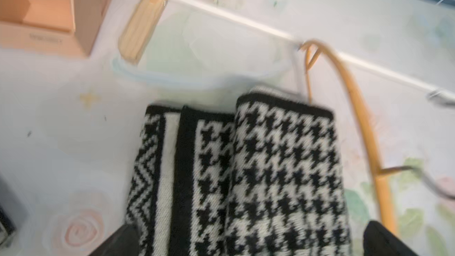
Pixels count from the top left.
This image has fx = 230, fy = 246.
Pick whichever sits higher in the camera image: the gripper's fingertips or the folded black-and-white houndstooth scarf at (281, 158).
In the camera image, the folded black-and-white houndstooth scarf at (281, 158) appears higher than the gripper's fingertips.
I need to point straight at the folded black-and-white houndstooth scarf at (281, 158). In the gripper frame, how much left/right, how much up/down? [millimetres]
Move 35 millimetres to the right and 85 millimetres down.
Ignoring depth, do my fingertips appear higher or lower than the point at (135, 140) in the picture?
The fingertips are lower in the picture.
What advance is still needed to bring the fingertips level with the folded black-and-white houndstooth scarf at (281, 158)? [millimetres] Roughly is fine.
134 millimetres from the fingertips.
